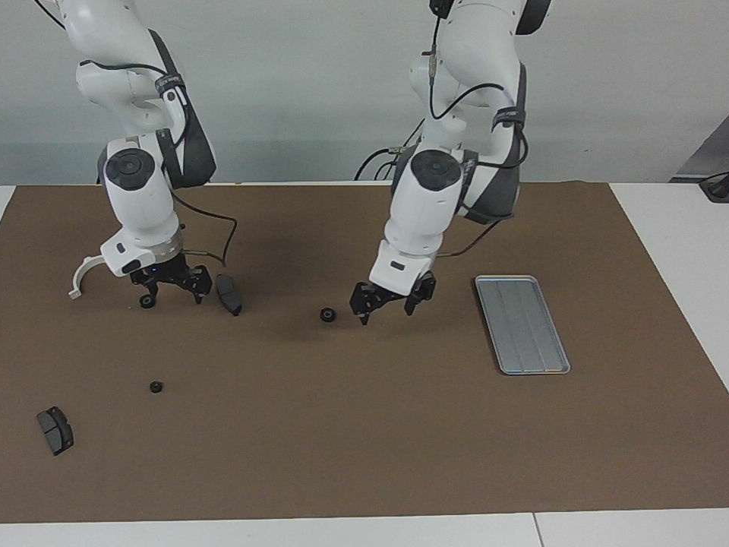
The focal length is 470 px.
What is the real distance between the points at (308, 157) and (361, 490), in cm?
145.1
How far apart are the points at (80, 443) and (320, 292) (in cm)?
55.5
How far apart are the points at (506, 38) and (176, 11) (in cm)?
114.9
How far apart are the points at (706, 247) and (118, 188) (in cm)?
135.8
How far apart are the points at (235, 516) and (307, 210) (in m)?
0.72
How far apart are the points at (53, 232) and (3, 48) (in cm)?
85.2
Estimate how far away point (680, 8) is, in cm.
153.8
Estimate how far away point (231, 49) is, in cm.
158.2
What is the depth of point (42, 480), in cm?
80.6
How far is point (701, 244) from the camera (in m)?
1.16
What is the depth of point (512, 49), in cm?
70.3
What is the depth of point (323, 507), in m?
0.79
